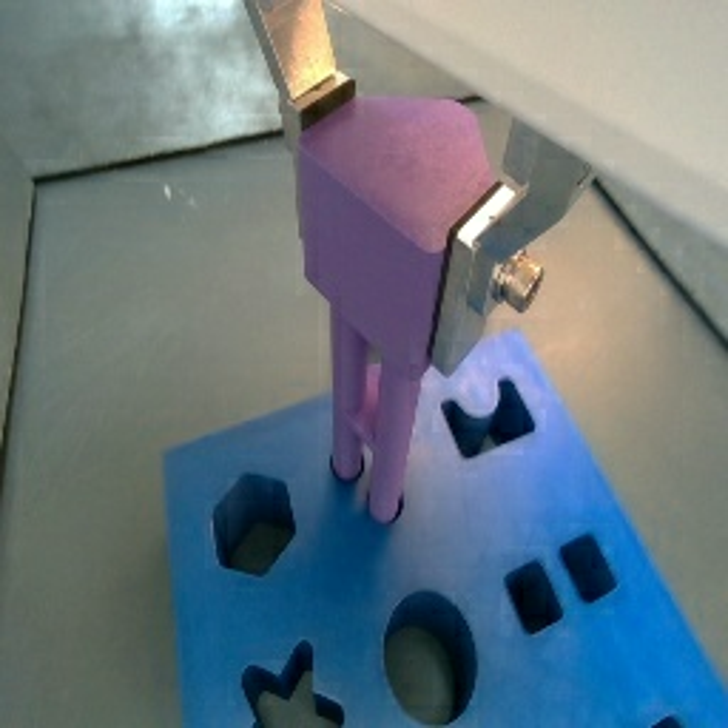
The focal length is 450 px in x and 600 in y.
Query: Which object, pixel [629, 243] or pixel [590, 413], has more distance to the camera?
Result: pixel [629, 243]
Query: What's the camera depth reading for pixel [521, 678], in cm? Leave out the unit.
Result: 19.6
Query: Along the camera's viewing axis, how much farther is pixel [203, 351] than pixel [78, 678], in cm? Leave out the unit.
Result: 10.4
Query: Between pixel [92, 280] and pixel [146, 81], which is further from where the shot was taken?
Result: pixel [146, 81]
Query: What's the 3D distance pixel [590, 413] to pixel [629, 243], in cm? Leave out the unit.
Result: 17.0
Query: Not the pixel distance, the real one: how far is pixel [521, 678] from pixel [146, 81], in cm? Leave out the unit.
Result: 49.1
